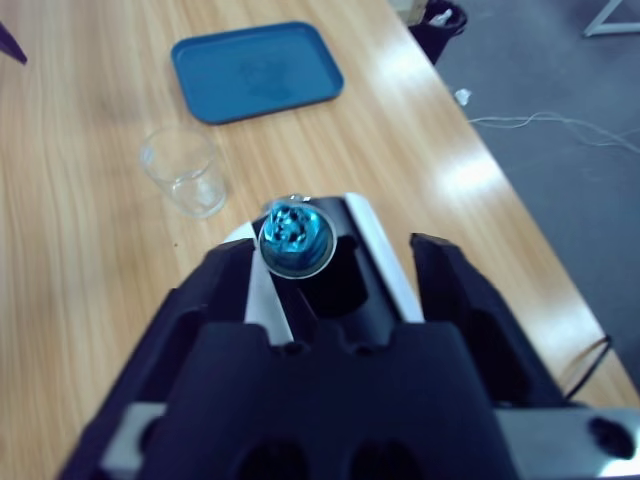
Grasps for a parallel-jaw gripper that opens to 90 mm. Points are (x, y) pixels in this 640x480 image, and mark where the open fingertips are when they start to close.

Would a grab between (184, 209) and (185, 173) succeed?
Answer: Yes

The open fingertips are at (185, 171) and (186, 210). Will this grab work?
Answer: Yes

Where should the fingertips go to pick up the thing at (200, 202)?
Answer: [[154, 192], [229, 166]]

